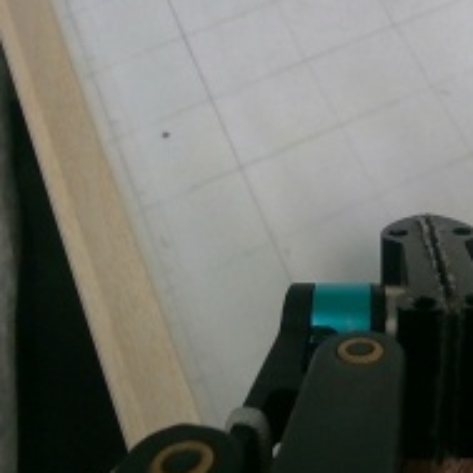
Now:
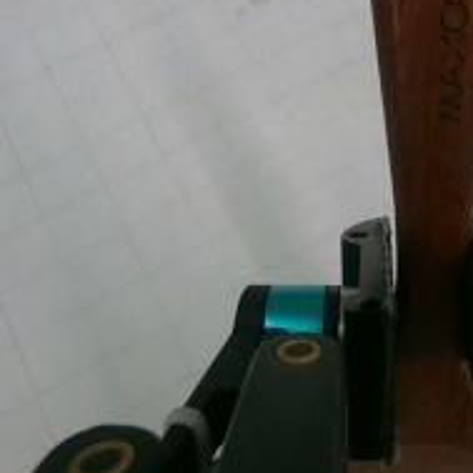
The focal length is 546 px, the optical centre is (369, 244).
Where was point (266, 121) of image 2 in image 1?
out of view
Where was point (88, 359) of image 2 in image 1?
[317, 121]
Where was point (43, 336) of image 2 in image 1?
[251, 88]
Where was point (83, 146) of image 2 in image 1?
out of view
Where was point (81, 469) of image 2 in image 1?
on the gripper
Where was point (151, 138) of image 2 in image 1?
out of view
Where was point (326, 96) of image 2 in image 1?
out of view
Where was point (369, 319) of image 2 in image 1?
on the gripper
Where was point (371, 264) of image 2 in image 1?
on the gripper
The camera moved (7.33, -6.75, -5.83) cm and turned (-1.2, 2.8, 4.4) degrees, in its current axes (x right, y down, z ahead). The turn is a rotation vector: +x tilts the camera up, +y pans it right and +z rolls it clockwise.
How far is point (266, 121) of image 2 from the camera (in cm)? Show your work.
Match in image 1: out of view, so can't triangulate
Depth ~ 20.7 cm
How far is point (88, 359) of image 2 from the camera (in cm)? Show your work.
Match in image 1: (317, 121)
Lens distortion: small
Without the rotation = (317, 121) rotated by (1.2, -2.8, -4.4) degrees = (280, 114)
Shift in y = 114 - 359 = -245 px
Pixels from centre = 114 - 244 = -130 px
Depth = (focal length * move down - pixels from centre * move ahead) / shift = (546 * (-6.75) - (-130) * (-5.83)) / (-245) = (-3685.5 - 757.9) / (-245) = -4443.4 / (-245) = 18.1 cm
